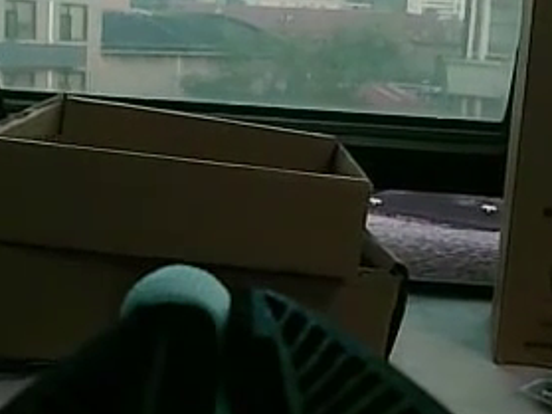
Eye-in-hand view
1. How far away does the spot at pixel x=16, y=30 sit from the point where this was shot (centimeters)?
62.2 centimeters
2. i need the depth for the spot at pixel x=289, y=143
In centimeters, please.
45.0 centimeters
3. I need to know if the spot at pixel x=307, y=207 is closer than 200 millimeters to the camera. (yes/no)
No
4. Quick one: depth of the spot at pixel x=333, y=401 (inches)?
4.2 inches
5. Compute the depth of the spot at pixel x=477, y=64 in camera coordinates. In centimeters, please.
61.8 centimeters
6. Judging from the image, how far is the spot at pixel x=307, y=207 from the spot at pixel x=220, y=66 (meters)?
0.332 meters
